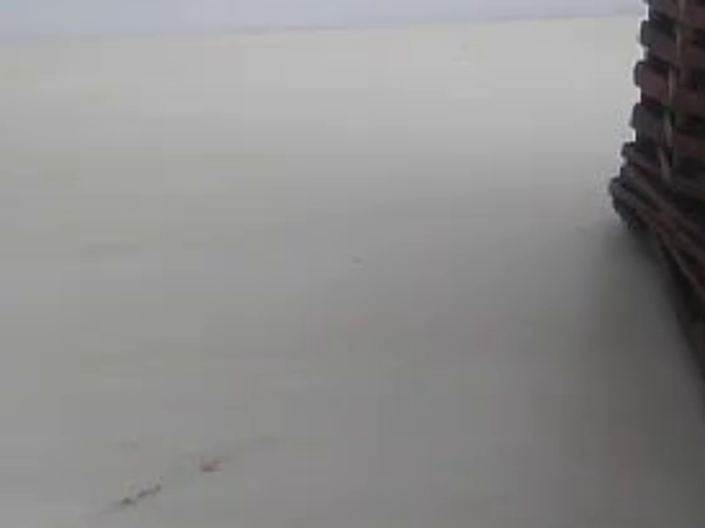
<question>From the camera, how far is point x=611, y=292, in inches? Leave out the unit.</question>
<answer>18.4</answer>
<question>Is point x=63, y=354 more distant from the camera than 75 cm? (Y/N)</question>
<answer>N</answer>
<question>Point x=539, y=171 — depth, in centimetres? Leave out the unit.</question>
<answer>54.6</answer>
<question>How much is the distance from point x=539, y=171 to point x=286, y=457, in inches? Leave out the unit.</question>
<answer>8.4</answer>
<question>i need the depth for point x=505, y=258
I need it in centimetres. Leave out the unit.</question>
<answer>48.5</answer>
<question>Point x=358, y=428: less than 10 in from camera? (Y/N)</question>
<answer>N</answer>
